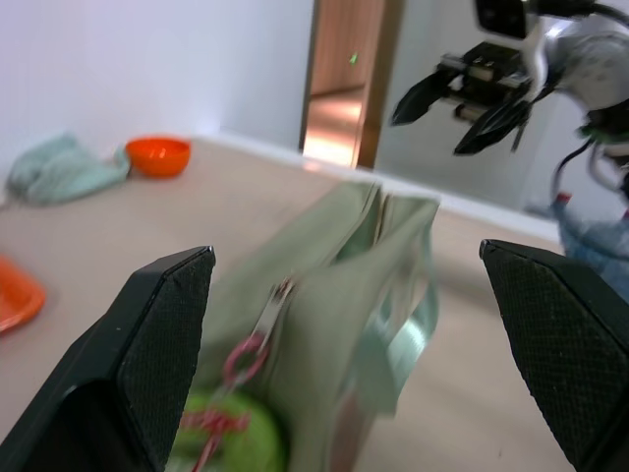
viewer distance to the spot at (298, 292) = 17.4 cm
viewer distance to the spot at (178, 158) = 64.4 cm
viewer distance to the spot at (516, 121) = 28.7 cm
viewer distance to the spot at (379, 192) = 29.1 cm
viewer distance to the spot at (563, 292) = 6.9 cm
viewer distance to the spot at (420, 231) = 27.0 cm
